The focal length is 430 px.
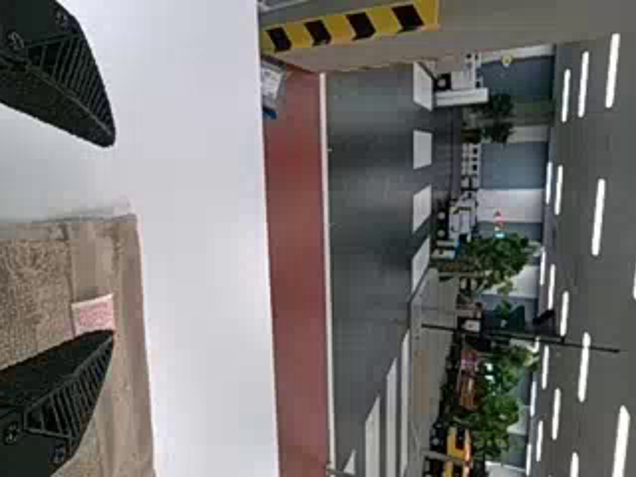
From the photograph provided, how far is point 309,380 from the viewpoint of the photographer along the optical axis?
110.53 inches

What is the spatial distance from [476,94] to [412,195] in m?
3.11

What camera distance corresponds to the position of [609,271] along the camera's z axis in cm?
667.4

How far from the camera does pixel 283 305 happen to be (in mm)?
2383

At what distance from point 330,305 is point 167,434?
288.0cm

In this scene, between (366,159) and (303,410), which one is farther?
(366,159)

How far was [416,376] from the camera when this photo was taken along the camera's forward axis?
23.035 feet

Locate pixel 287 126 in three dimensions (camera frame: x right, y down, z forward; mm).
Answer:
(-171, -609, 2328)

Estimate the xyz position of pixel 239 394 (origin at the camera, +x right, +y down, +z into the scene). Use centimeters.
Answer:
(-7.2, 14.3, 38.9)

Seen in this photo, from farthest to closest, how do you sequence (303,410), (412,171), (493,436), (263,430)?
1. (493,436)
2. (412,171)
3. (303,410)
4. (263,430)

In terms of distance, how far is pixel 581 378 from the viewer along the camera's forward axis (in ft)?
24.82

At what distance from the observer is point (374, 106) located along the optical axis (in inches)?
163.33

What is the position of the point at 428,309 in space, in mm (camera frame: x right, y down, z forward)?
(1786, 1157, 7249)

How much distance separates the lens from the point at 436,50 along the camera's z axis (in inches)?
86.31

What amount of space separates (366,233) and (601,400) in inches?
195.03

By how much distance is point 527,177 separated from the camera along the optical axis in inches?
529.23

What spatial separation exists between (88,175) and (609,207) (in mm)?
8007

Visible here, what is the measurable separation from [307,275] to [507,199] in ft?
41.22

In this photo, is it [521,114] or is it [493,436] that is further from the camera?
[521,114]

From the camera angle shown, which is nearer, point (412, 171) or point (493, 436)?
point (412, 171)

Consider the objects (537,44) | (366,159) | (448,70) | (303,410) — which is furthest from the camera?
(448,70)

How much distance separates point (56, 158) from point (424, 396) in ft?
27.51

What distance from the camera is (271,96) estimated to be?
1883 mm
